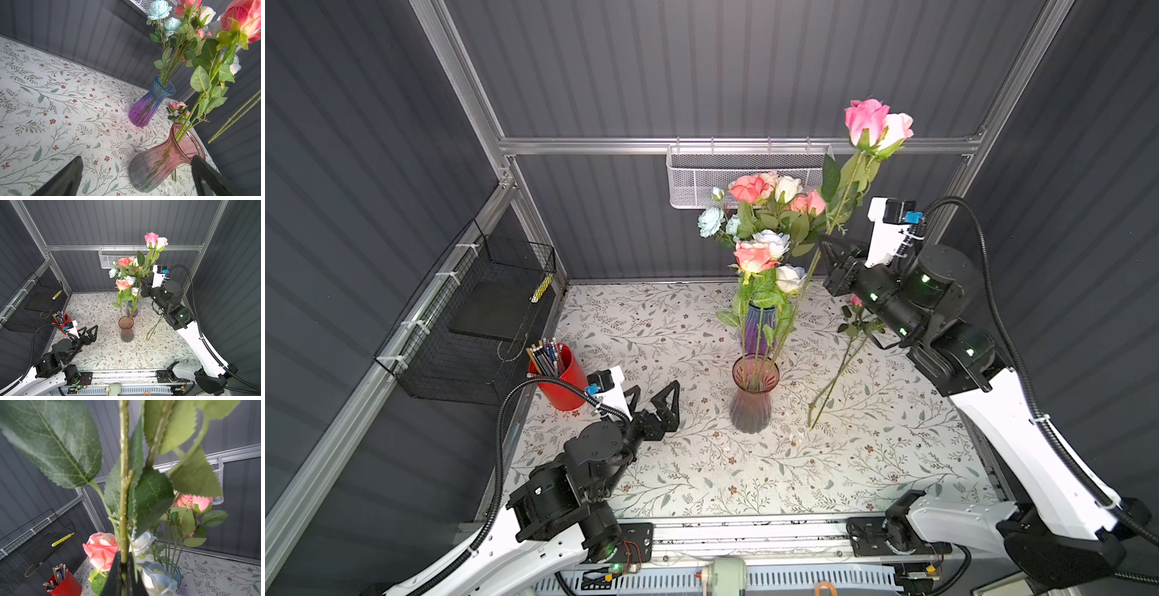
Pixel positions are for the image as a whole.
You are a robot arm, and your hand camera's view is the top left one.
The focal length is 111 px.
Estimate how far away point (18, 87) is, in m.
0.346
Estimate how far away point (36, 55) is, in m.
0.468
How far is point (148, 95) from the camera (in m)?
0.447
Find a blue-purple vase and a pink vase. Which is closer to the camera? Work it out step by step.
Blue-purple vase: pixel (149, 103), depth: about 44.6 cm
Pink vase: pixel (159, 163), depth: about 28.0 cm
Comparison: 28.0 < 44.6
Closer: pink vase
